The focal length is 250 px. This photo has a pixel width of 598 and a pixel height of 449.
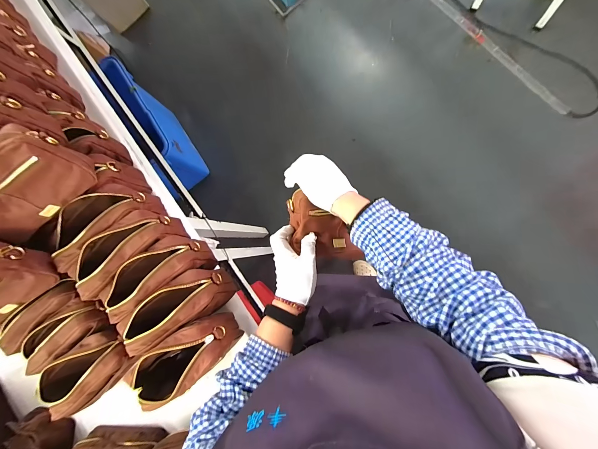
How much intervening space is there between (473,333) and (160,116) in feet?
4.465

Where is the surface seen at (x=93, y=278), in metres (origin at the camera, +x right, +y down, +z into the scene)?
(-0.349, 0.091, 0.432)

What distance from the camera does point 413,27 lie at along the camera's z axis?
1.301 meters

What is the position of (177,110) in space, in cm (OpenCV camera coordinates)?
(-68.9, -64.7, 144.6)

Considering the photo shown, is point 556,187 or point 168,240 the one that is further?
point 556,187

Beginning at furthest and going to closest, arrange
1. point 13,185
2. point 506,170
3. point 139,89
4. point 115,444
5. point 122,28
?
point 122,28 → point 506,170 → point 139,89 → point 115,444 → point 13,185

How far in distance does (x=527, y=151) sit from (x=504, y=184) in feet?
0.585

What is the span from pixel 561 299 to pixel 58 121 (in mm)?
1901

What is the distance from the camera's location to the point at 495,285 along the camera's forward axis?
297mm

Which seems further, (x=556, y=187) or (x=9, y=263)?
(x=556, y=187)

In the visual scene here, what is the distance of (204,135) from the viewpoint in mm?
1546

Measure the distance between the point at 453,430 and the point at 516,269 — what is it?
1527 millimetres

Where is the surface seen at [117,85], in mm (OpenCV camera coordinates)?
(-715, -544, 1001)

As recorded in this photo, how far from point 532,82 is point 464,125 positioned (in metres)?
0.295

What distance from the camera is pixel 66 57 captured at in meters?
0.635

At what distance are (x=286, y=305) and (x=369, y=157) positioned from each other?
3.881 ft

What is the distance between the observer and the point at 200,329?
0.422m

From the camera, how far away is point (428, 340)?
276mm

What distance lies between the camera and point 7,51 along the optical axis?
459 mm

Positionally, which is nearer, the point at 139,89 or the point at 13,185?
the point at 13,185

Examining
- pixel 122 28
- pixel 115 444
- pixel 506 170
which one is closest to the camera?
pixel 115 444

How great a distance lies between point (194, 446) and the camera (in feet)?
1.029

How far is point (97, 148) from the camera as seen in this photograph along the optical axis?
0.506m
